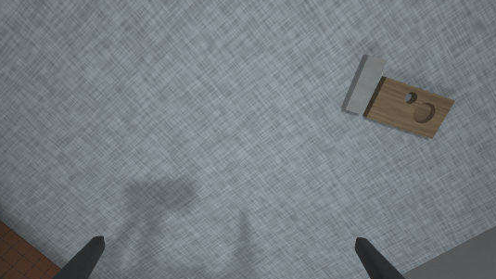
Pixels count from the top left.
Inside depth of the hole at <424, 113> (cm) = 1.1
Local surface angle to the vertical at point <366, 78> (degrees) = 90
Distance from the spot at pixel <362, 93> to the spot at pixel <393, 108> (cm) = 5.8
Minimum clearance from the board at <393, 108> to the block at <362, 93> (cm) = 1.0
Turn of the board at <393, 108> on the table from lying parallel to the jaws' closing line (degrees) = 17
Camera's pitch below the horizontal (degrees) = 71
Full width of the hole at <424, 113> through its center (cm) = 3.2
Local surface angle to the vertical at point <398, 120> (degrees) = 90
